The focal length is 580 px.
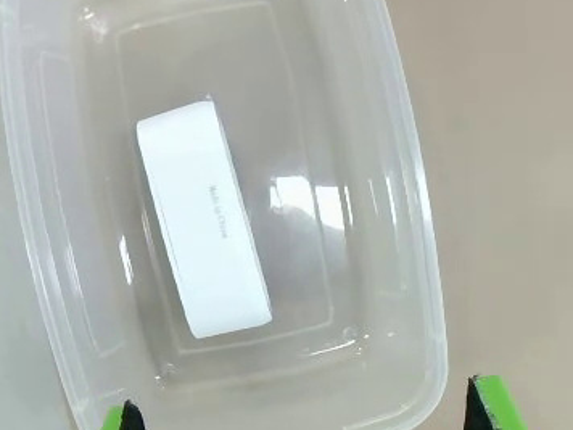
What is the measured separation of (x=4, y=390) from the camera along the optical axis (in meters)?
0.394

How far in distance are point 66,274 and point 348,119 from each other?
217 mm

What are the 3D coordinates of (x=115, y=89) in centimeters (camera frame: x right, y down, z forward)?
(-12.0, -8.9, 39.2)

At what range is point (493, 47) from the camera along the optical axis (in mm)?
412

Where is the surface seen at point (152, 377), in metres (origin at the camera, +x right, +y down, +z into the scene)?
(-0.096, 0.116, 0.396)

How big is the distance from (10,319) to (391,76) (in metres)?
0.315

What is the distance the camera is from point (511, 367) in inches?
16.55

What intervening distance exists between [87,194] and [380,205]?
203mm

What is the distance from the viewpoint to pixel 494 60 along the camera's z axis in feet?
1.353

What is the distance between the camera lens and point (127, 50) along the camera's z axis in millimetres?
395

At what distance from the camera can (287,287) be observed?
0.408m

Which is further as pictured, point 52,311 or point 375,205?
point 375,205

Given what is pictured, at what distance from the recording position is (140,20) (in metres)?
0.393

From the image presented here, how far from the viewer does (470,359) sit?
417 millimetres

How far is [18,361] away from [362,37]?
33.1cm

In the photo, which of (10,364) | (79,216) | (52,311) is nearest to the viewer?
(52,311)

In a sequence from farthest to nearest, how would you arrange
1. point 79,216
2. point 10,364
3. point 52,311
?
point 10,364, point 79,216, point 52,311

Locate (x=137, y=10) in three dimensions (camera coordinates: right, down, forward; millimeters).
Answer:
(-106, -147, 391)

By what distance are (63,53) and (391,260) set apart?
0.268m

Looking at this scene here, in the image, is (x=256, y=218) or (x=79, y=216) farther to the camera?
(x=256, y=218)

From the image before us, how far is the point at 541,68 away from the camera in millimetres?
415

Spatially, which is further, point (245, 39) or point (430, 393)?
point (245, 39)

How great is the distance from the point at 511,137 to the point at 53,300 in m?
0.336
